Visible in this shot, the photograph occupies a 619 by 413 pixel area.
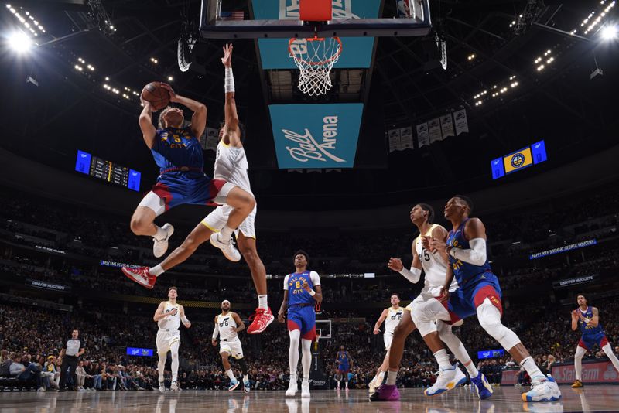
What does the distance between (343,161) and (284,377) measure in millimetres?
13023

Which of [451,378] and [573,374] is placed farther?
[573,374]

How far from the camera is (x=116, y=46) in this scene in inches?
877

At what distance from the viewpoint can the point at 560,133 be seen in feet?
101

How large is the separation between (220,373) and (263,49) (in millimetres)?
17738

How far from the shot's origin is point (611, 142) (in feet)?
87.9

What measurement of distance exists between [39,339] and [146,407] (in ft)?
77.7

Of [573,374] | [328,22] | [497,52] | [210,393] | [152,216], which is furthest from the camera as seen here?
[497,52]

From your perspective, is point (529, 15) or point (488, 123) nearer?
point (529, 15)

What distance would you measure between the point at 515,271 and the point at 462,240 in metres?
34.2

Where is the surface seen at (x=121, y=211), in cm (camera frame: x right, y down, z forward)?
(-1486, 40, 3656)

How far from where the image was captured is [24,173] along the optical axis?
30141 millimetres

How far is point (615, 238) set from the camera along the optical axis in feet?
94.1

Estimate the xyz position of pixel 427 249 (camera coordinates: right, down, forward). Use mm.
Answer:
(1377, 501, 5387)

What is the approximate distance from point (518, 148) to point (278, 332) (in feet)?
71.7

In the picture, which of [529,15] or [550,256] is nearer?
[529,15]

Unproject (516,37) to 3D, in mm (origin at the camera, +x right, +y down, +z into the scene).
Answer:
(9704, -7926, 21641)

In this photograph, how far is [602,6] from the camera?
778 inches

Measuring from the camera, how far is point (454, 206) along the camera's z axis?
5.64 metres

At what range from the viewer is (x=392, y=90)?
27.0 m

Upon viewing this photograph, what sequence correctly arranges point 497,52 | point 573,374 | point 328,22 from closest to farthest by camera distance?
1. point 328,22
2. point 573,374
3. point 497,52

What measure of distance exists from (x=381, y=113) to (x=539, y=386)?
47.4 feet

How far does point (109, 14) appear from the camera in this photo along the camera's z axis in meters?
19.9
